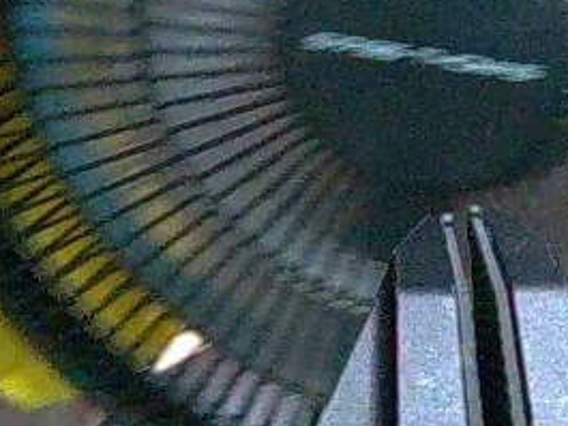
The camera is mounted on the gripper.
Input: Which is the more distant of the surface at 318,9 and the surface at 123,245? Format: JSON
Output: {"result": "surface at 123,245"}
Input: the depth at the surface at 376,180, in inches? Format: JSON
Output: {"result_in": 10.8}
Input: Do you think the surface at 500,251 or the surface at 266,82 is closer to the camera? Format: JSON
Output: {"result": "surface at 500,251"}
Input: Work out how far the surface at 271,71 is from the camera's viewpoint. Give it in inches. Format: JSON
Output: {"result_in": 11.0}
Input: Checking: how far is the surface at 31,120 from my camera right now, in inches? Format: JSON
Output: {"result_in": 12.4}
